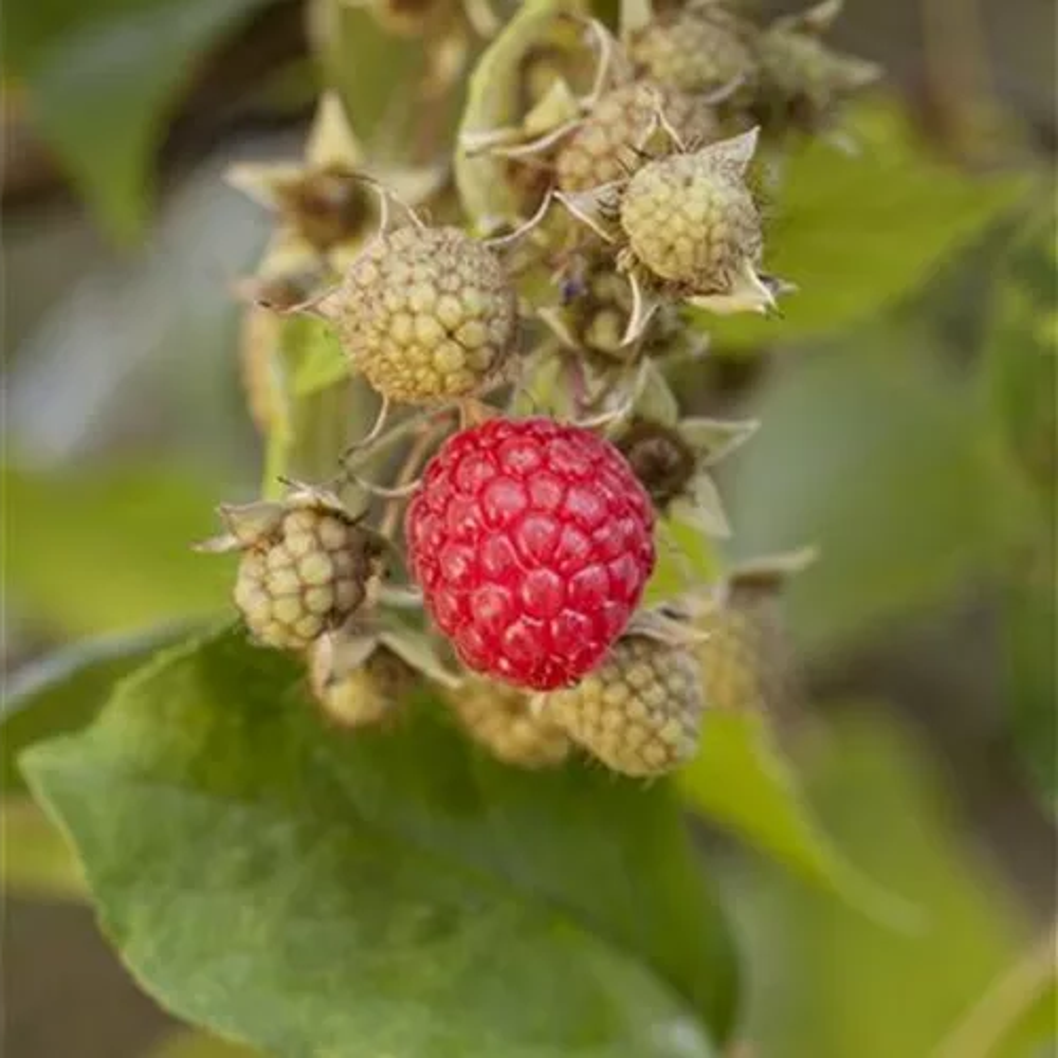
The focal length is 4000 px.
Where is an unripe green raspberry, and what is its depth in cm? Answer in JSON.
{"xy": [426, 314], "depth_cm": 28.6}
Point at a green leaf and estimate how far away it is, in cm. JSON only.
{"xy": [864, 227], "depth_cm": 39.1}
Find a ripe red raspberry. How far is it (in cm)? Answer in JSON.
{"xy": [530, 549], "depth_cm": 29.5}
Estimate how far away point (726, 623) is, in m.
0.335
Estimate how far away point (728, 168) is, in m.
0.285
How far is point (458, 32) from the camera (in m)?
0.367
